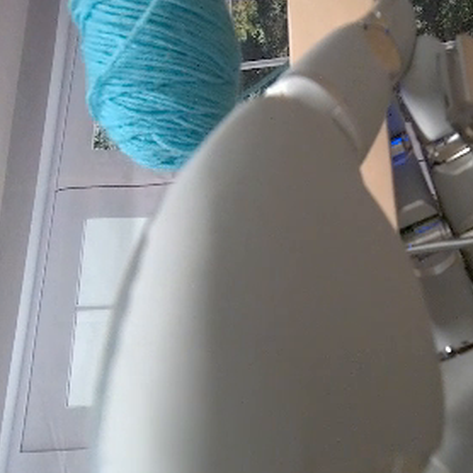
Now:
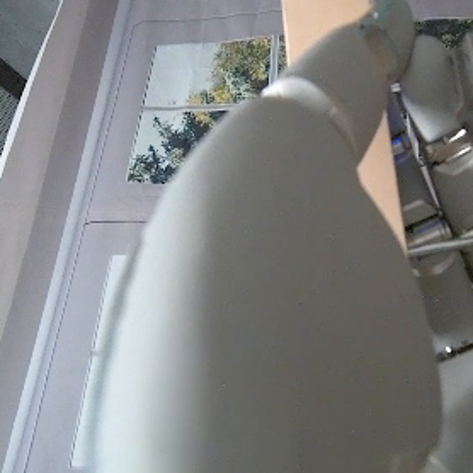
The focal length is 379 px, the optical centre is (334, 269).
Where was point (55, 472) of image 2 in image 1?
[54, 412]
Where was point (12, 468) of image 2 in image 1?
[13, 413]
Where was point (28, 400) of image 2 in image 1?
[20, 354]
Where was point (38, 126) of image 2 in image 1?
out of view
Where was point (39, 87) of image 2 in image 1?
out of view
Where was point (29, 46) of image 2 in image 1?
out of view
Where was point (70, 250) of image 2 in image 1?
[44, 217]
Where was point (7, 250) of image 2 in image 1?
out of view
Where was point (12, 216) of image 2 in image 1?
out of view
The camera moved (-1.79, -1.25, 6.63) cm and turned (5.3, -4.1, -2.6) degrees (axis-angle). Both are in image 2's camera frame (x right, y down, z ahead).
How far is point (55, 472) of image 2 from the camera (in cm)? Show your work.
In image 1: (54, 412)
Lens distortion: small, but non-square pixels can throw off triangulation
Depth: about 42.8 cm
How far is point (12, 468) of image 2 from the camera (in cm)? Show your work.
In image 1: (13, 413)
Lens distortion: small, but non-square pixels can throw off triangulation
Depth: about 43.6 cm
